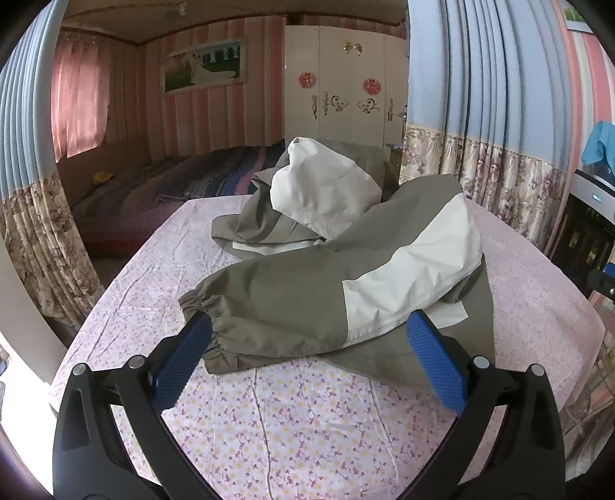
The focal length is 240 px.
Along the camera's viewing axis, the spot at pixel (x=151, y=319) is 28.0 cm out.
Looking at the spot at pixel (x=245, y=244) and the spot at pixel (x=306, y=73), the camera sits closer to the spot at pixel (x=245, y=244).
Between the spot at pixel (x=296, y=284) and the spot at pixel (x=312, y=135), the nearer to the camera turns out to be the spot at pixel (x=296, y=284).
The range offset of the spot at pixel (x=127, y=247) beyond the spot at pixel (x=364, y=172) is 119.6 cm.
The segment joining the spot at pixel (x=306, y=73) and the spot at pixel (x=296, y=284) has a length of 276.0 cm.
